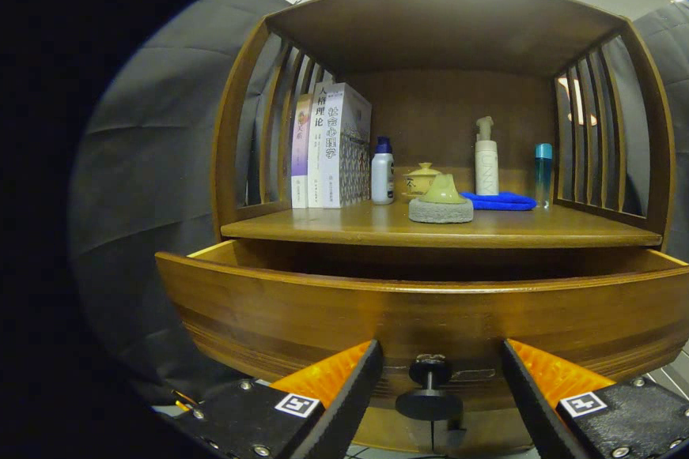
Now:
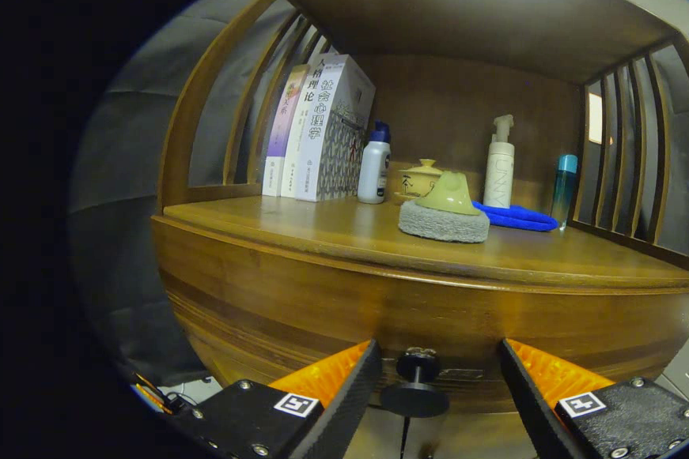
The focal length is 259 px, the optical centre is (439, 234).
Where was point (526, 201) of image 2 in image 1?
[515, 186]
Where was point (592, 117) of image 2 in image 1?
[562, 106]
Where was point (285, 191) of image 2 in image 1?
[313, 203]
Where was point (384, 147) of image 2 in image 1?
[388, 157]
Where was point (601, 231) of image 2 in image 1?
[579, 205]
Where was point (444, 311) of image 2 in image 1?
moved
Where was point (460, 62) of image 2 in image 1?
[440, 72]
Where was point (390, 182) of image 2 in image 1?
[397, 185]
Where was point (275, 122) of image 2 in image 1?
[294, 147]
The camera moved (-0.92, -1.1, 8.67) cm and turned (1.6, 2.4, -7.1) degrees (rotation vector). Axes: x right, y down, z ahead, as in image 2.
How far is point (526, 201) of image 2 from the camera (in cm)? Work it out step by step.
Match in image 1: (515, 186)
Lens distortion: too large to triangulate
Depth ≈ 48.5 cm
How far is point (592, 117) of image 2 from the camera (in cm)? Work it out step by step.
Match in image 1: (562, 106)
Lens distortion: too large to triangulate
Depth ≈ 40.2 cm
